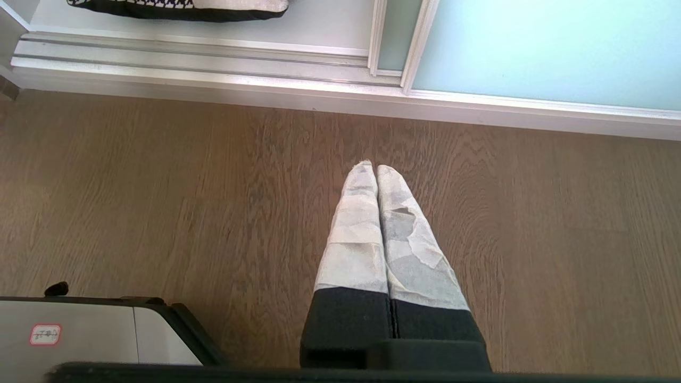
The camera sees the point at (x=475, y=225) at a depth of 68.5 centimetres.
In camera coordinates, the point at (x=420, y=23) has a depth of 52.2 centimetres.
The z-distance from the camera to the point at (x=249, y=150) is 72.2 centimetres.
